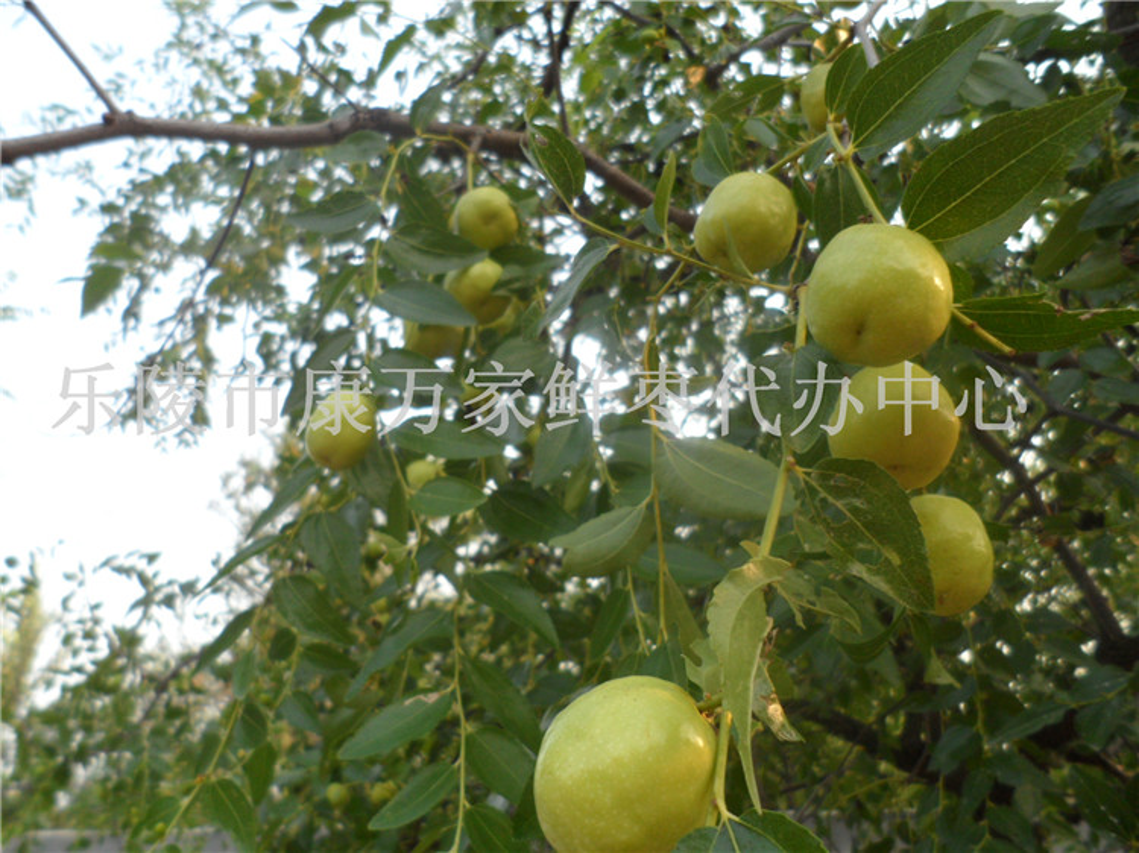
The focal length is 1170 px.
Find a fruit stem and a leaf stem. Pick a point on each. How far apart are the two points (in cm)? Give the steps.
Fruit stem: at (722, 765), depth: about 19.5 cm
Leaf stem: at (855, 173), depth: about 24.8 cm
Gap in the image plane: about 11.5 cm
Depth gap = 24.8 - 19.5 = 5.3 cm
Straight-line distance = sqrt(gap in the image plane^2 + depth gap^2) = sqrt(11.5^2 + 5.3^2) = 12.7 cm
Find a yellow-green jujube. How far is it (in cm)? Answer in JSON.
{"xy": [624, 770], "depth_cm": 19.7}
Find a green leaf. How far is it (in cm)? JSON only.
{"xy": [741, 645], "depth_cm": 19.0}
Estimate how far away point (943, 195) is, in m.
0.23
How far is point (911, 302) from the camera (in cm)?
21.5
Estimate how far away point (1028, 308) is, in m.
0.22
